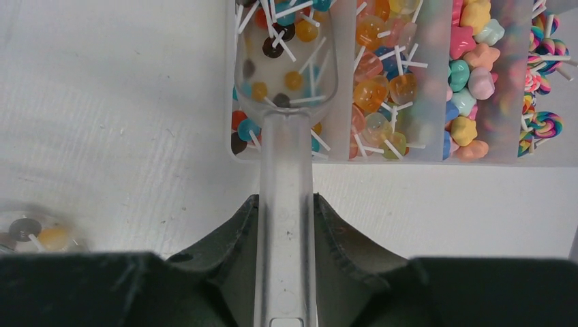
[request] When you look at this photo, can you tell me which of the two, the surface at (113, 84) or the surface at (471, 159), is positioned farther away from the camera that took it?
[reply] The surface at (471, 159).
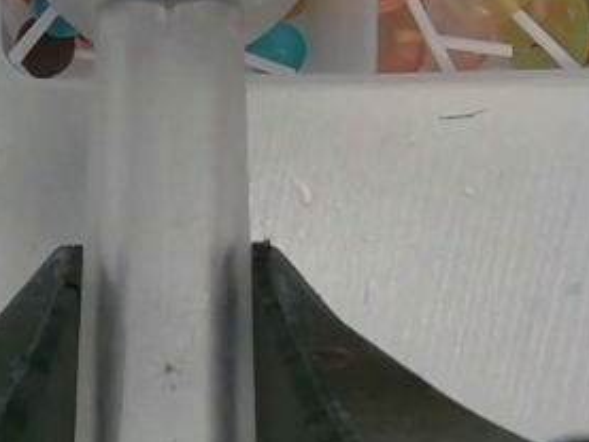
[request] When you look at this photo, can you tell me which of the two, the surface at (466, 226) or the surface at (296, 398), is positioned farther away from the camera that took it?
[reply] The surface at (466, 226).
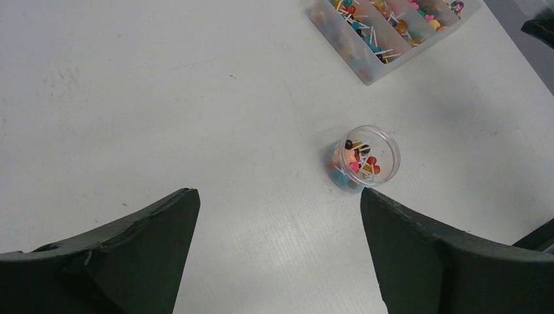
[request] When you look at this photo, can you tell me which of the two, the white bench at (163, 98) or the surface at (455, 50), is positioned farther away from the camera that took it?
[reply] The surface at (455, 50).
